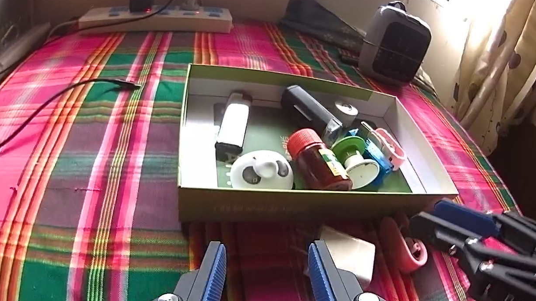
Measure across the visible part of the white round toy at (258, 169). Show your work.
Physical size: about 4.3 cm
Edge pixels: (230, 169), (292, 169)
Size in the image = 292 - 230 = 62 px
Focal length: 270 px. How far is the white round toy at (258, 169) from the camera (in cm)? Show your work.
Depth = focal length * physical size / size in the image = 270 * 4.3 / 62 = 18.7 cm
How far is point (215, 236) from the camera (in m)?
0.164
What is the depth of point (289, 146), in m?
0.210
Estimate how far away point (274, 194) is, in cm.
15.3
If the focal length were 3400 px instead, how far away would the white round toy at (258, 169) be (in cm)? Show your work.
Depth = focal length * physical size / size in the image = 3400 * 4.3 / 62 = 235.8 cm
